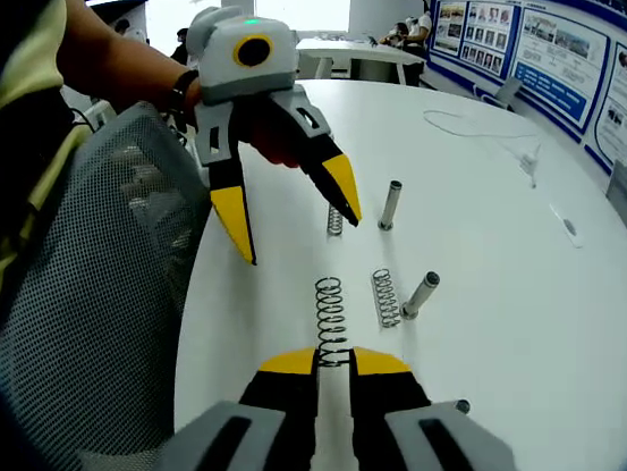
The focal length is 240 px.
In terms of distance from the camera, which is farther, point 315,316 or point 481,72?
point 481,72

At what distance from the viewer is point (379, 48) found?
6.224 ft

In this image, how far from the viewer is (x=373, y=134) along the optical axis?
40.2 centimetres

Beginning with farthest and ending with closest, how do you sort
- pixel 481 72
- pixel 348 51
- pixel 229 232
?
1. pixel 481 72
2. pixel 348 51
3. pixel 229 232

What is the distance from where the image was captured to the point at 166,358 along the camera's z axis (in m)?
0.184

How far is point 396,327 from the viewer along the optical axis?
183 millimetres

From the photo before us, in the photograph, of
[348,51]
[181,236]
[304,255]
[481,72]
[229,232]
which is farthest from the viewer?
[481,72]

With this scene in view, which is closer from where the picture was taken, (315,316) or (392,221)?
(315,316)

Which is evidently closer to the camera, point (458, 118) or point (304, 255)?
point (304, 255)

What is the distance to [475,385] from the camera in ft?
0.455

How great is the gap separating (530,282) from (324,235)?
0.846 ft

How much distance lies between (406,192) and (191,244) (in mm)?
281

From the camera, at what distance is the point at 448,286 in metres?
0.204

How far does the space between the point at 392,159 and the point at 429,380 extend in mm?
309

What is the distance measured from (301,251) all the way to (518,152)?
0.599 metres

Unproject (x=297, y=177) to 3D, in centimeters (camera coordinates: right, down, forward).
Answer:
(-2.2, -7.8, 31.7)

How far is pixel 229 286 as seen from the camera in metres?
0.214

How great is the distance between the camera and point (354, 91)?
1.942ft

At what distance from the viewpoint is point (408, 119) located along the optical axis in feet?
1.514

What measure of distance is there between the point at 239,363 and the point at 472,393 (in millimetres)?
196

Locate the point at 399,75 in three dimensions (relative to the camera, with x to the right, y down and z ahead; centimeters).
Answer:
(74.4, -145.8, 171.3)

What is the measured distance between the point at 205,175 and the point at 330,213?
17.7 centimetres

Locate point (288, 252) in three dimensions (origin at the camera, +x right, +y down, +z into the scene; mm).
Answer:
(-25, 17, 237)
